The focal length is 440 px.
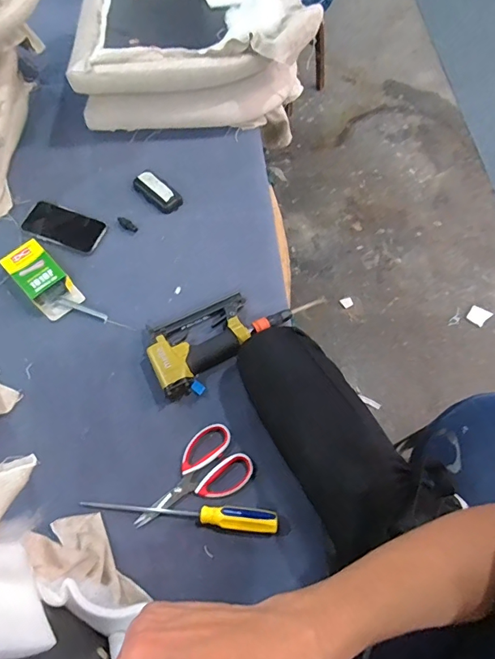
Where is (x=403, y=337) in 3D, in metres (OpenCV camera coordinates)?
(0.556, 0.027, 1.560)

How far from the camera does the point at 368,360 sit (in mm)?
1503

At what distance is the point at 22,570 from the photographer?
1.420ft

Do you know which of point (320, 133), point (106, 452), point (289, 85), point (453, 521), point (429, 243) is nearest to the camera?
point (453, 521)

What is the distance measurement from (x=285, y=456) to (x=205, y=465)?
0.439 ft

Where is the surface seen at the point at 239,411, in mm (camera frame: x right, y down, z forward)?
(-13, 134, 712)

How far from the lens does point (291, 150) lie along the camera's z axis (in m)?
2.004

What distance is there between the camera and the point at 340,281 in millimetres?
1671

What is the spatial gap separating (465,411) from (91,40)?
1078 mm

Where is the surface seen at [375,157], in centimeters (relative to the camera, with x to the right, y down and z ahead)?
(57.0, -76.7, 194.6)

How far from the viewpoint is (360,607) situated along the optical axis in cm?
27.3

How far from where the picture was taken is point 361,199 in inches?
73.17

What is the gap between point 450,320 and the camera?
1.593 metres

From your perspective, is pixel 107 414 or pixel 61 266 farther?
pixel 61 266

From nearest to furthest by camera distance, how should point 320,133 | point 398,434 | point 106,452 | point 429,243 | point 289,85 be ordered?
point 106,452 < point 289,85 < point 398,434 < point 429,243 < point 320,133

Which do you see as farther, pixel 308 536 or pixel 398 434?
pixel 398 434

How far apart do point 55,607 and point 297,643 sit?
41.4 cm

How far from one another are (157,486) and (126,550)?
0.096m

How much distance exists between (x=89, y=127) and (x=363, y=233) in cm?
119.8

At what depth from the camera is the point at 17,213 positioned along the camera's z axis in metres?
0.884

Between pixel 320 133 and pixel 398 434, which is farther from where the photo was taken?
pixel 320 133

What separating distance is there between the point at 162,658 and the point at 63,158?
958mm

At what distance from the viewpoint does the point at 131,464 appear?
691mm
